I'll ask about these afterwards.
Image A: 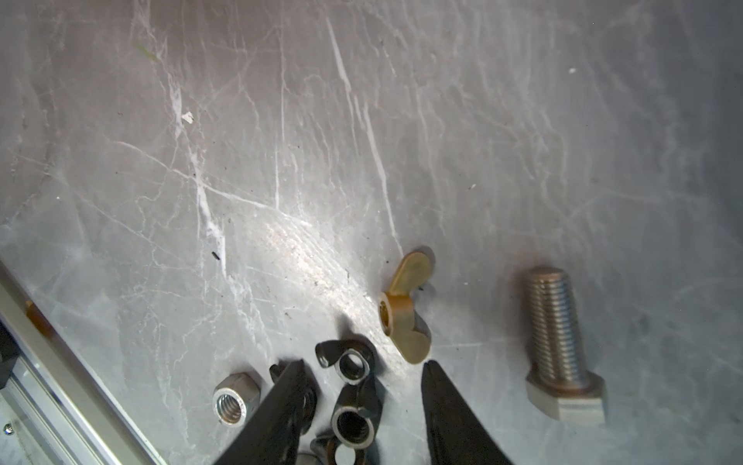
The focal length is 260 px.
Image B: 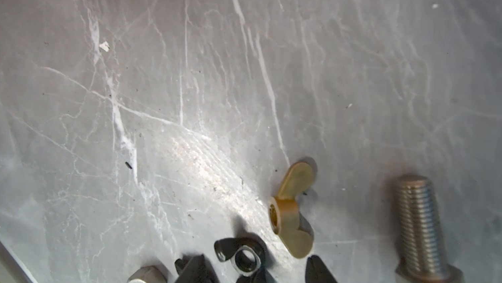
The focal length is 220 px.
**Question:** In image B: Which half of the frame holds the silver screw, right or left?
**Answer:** right

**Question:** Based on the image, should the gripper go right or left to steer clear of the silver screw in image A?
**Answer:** left

